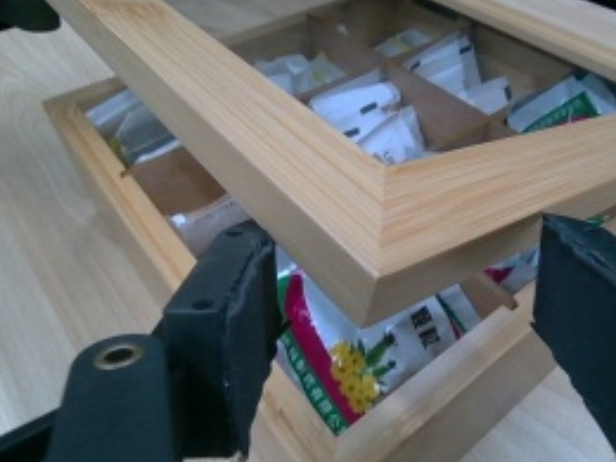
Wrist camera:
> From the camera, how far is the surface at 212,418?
Roughly 0.073m
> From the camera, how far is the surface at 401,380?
Roughly 0.168m
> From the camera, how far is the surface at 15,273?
Roughly 0.283m
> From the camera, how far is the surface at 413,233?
Roughly 0.087m
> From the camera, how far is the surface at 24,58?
Roughly 0.448m
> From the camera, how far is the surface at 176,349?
Roughly 0.071m
